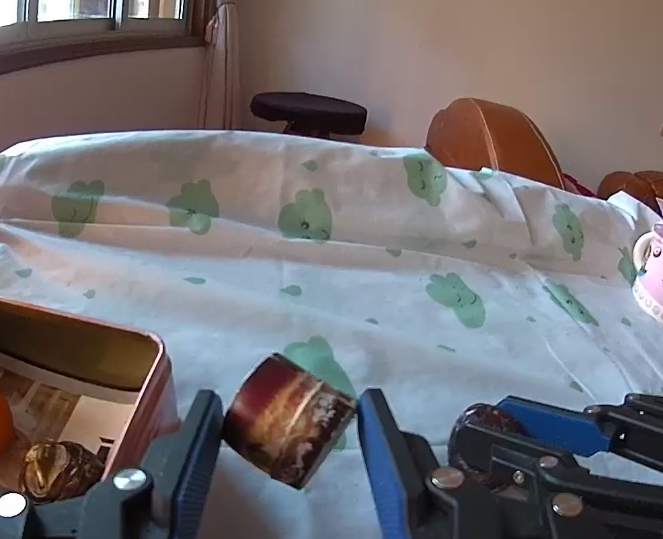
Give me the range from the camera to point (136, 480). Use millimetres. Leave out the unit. 69
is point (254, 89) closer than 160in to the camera yes
